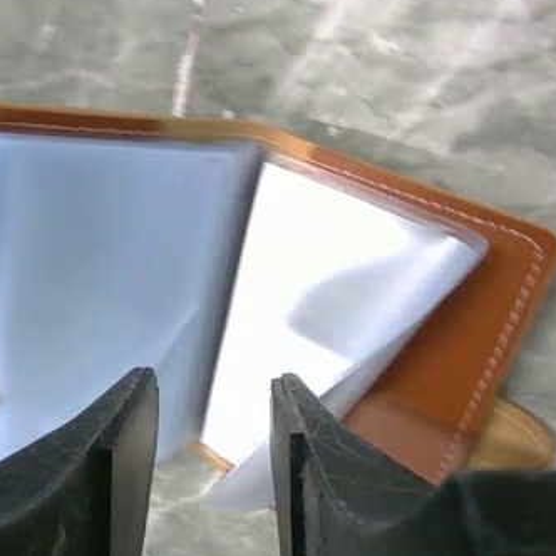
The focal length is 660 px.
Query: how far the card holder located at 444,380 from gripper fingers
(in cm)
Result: 5.3
